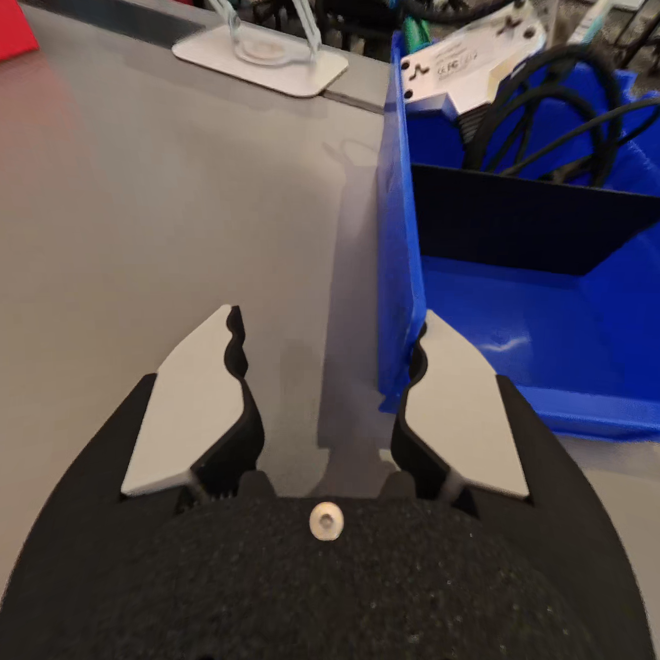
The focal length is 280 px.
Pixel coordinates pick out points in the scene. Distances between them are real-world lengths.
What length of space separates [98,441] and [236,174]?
284 mm

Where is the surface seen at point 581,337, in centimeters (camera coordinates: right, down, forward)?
(19.9, 0.6, 21.9)

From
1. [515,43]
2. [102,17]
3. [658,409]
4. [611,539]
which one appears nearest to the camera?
[611,539]

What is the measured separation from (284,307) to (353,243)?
0.092 m

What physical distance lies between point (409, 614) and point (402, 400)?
0.045 metres

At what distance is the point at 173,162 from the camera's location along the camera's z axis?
27.8 centimetres

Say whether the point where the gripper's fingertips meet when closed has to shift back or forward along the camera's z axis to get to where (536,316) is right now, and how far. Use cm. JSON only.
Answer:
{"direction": "forward", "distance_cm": 8.2}

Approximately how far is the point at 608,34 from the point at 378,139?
5572mm

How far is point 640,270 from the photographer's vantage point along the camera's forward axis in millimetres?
205

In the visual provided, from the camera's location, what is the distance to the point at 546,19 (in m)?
0.328

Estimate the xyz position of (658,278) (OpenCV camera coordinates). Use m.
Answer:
(0.231, -0.036, 0.195)

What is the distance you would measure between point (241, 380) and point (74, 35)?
24.69 inches

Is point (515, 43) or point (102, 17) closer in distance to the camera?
point (515, 43)

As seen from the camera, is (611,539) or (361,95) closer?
(611,539)

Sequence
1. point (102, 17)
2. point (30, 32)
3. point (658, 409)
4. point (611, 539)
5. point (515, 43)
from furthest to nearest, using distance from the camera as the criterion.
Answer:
point (102, 17)
point (30, 32)
point (515, 43)
point (658, 409)
point (611, 539)

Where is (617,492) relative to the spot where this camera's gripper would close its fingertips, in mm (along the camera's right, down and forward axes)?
(174, 108, 24)

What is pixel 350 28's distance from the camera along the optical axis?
134.1cm

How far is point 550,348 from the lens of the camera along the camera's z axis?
21.1cm

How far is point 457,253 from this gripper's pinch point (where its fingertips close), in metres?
0.158

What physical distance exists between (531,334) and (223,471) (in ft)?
0.783

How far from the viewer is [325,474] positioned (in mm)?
156

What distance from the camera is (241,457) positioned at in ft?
0.225

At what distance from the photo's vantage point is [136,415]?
72 mm

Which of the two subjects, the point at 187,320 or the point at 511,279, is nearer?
the point at 187,320

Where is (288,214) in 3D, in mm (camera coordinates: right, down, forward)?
(-38, -108, 259)

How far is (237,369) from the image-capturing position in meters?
0.095

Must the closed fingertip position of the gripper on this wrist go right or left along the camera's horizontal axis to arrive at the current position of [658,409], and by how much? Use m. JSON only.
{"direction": "right", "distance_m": 0.166}
